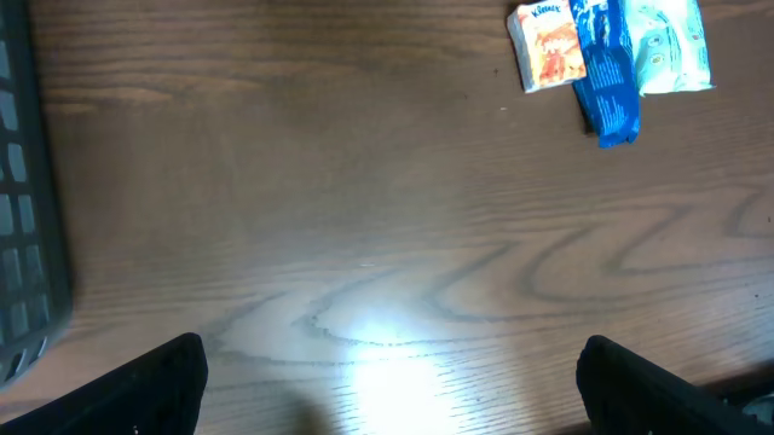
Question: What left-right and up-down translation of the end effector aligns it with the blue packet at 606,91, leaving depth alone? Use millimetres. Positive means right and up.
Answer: 203, 19

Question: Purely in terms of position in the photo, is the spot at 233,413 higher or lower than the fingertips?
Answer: lower

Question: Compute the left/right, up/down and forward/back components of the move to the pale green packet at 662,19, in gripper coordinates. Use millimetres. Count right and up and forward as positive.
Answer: 262, 80, 349

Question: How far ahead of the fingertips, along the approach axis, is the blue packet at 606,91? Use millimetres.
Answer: 310

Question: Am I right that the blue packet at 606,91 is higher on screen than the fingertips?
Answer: yes

